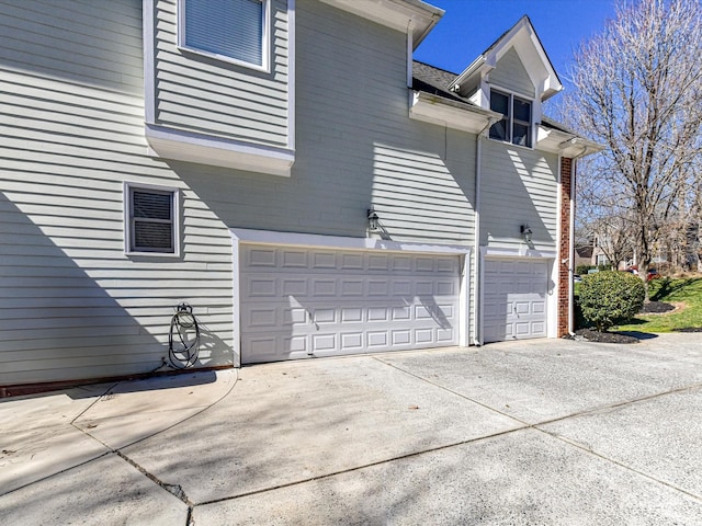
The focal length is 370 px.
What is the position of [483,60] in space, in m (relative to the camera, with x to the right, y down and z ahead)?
(2.97, -4.54, 8.35)

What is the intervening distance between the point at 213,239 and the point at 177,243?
53 centimetres

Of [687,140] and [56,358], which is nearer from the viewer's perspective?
[56,358]

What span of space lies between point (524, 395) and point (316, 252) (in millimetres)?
4077

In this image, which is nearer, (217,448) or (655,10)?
(217,448)

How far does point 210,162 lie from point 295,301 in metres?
2.73

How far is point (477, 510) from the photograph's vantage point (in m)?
2.56

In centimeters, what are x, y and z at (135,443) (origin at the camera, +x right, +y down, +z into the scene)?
(-199, 167, 344)

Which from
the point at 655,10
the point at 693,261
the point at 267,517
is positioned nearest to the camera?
the point at 267,517

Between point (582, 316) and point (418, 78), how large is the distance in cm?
803

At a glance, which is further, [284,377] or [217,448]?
[284,377]

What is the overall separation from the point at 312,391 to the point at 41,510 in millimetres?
3024

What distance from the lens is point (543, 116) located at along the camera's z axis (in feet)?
34.9

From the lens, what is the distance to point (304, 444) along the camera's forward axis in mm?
3494

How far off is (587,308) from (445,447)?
826 centimetres

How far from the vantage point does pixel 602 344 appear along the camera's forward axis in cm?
900

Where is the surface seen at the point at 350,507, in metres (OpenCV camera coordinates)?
(0.00, 1.68, 2.55)

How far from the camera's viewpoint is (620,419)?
14.1ft

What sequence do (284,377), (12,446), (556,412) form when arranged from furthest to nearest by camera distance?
(284,377)
(556,412)
(12,446)

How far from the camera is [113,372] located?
208 inches

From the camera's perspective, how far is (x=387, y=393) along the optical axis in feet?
16.6

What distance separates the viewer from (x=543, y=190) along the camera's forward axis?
9547mm

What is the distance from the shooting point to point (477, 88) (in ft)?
28.6
